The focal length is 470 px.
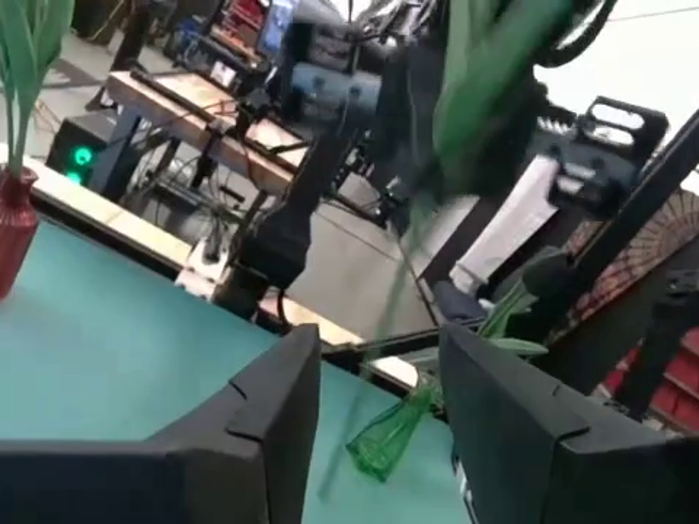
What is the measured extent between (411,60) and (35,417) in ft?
1.24

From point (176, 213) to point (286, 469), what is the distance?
2750 mm

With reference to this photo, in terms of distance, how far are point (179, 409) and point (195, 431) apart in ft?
1.43

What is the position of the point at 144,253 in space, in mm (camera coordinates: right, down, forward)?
(-277, -11, 632)

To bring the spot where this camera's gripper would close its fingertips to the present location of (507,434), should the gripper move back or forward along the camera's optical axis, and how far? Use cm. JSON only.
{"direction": "back", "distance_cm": 3.6}

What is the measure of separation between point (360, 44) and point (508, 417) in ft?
0.75

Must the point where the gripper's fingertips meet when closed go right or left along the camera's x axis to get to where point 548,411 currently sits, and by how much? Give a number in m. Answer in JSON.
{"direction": "right", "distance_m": 0.019}

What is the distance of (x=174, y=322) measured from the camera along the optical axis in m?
0.56

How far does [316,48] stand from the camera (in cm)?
25.1

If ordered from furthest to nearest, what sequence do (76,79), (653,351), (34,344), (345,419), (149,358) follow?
(76,79) > (653,351) > (345,419) > (149,358) > (34,344)

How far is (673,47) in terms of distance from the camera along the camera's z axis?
3342 mm

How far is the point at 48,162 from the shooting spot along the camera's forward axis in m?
2.01

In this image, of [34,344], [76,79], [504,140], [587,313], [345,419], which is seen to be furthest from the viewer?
[76,79]

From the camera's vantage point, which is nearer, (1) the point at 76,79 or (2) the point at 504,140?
(2) the point at 504,140

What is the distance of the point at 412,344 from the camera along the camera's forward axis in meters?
0.64

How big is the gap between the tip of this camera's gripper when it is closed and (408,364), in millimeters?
701

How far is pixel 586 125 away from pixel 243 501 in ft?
0.76

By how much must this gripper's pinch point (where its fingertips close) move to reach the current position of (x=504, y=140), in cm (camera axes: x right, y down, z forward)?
(6.0, -7.4, 10.0)

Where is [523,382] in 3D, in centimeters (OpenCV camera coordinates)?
(2.8, 1.9, 7.6)

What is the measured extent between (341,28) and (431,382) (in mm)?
395

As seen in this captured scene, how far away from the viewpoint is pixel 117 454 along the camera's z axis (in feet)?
0.11

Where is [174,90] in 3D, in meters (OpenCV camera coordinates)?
(-0.636, -0.619, 1.695)

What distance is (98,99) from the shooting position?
3.88m

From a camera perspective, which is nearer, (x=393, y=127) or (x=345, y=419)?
(x=393, y=127)

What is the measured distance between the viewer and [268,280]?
0.62 meters

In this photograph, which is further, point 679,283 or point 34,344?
point 679,283

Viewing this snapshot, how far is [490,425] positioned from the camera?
0.08 m
